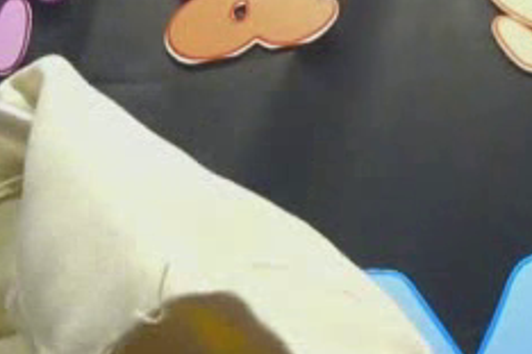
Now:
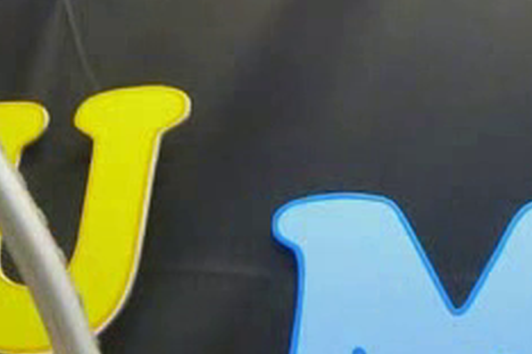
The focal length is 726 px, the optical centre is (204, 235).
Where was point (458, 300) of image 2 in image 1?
[470, 353]
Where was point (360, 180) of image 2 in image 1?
[369, 257]
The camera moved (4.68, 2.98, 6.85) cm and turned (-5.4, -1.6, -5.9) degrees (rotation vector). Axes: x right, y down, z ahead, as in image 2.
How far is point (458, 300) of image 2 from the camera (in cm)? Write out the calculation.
Match in image 1: (470, 353)
Lens distortion: too large to triangulate
Estimated depth ≈ 60.6 cm
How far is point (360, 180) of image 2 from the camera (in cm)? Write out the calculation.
Match in image 1: (369, 257)
Lens distortion: too large to triangulate
Estimated depth ≈ 66.1 cm
